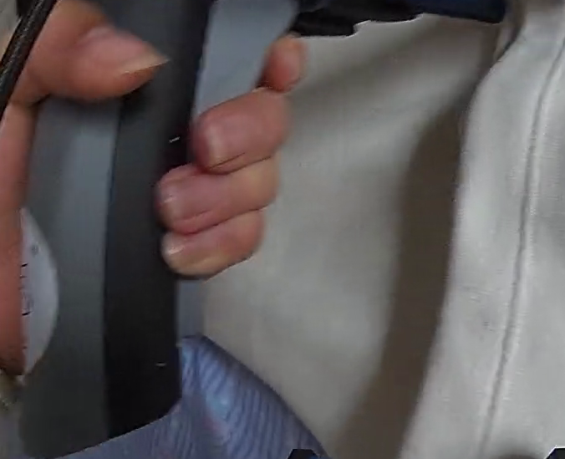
**Question:** Which one is deeper in the image, the surface at (436, 109) or the surface at (126, 232)?
**Answer:** The surface at (436, 109).

**Question:** Find the distance between the surface at (340, 384) and the camera.
**Answer:** Roughly 18.8 cm.

**Question:** Q: distance between the surface at (126, 232) and the surface at (394, 150)?
**Answer:** Roughly 13.4 cm.

